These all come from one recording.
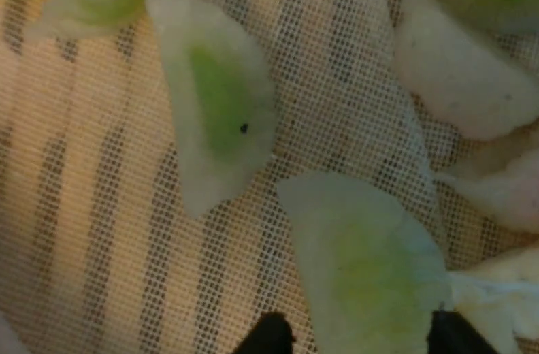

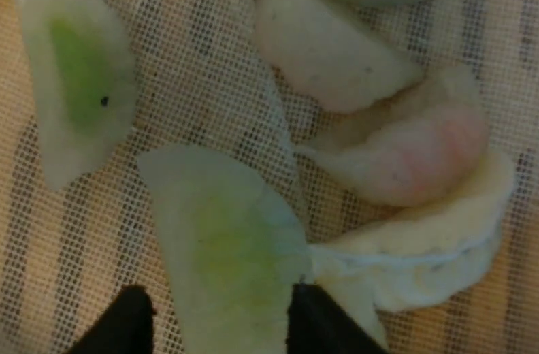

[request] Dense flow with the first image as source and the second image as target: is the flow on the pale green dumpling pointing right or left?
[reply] left
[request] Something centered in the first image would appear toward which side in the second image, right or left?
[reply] left
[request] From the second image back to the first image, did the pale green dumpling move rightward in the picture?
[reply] yes
